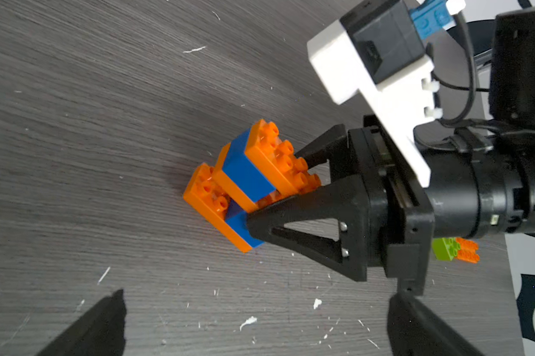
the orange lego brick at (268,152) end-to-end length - 46 mm.
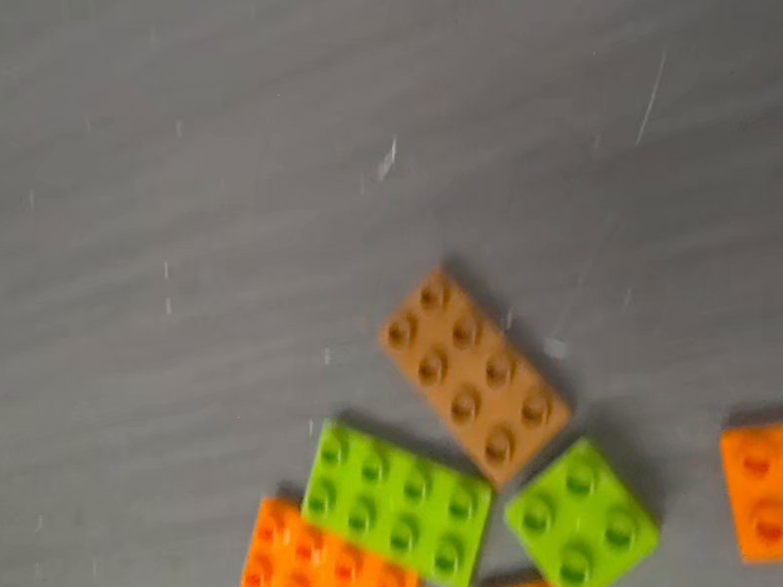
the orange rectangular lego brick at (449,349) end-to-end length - 65 mm.
